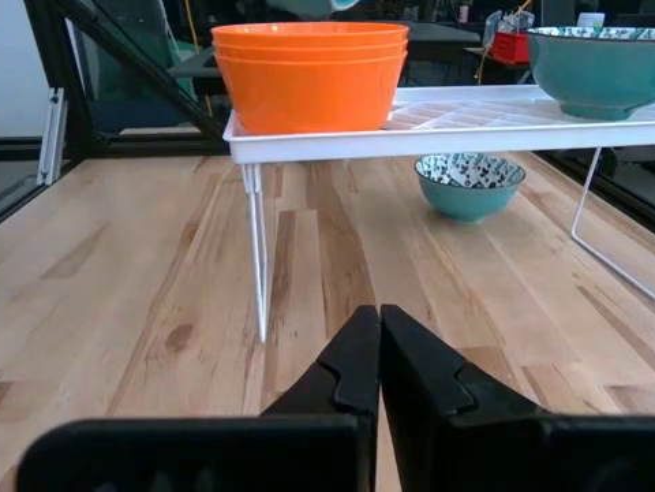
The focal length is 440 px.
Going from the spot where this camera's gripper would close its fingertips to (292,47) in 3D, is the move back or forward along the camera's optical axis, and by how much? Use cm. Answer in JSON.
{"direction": "forward", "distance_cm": 12.8}

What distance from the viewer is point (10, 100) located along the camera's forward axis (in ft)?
7.617

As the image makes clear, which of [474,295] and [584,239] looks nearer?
[474,295]

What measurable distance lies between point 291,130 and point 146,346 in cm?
19.0

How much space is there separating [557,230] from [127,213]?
0.497m

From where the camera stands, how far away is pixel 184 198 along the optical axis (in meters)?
0.570

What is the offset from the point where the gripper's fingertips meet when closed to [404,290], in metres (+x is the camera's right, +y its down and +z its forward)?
(0.054, 0.020, 0.276)

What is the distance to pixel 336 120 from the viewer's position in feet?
0.896

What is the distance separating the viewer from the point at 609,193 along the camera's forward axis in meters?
0.552

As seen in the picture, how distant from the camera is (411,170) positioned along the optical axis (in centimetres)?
64.8

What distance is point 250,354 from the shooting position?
31.8 cm

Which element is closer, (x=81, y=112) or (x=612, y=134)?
(x=612, y=134)

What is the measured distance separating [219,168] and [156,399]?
1.454 ft

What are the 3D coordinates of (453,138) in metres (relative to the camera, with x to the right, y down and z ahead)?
(0.078, -0.066, 0.269)

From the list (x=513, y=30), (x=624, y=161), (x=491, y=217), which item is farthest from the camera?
(x=624, y=161)

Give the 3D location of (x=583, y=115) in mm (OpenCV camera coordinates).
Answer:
(183, -93, 308)

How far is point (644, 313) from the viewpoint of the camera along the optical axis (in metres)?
0.350

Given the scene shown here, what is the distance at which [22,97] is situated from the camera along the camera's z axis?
2.382 meters

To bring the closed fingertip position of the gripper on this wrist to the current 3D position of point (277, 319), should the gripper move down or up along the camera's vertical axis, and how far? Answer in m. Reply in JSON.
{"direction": "down", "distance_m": 0.039}

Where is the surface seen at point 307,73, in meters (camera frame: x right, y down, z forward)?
(-0.011, -0.094, 0.242)

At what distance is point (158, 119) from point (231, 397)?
723mm

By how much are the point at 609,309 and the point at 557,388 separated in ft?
0.377

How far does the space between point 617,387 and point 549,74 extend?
0.217m

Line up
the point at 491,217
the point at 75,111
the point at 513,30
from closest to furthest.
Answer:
the point at 491,217 < the point at 75,111 < the point at 513,30

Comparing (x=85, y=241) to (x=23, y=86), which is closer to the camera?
(x=85, y=241)

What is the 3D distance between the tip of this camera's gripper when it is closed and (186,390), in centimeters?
22.3

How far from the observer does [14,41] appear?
231.4 centimetres
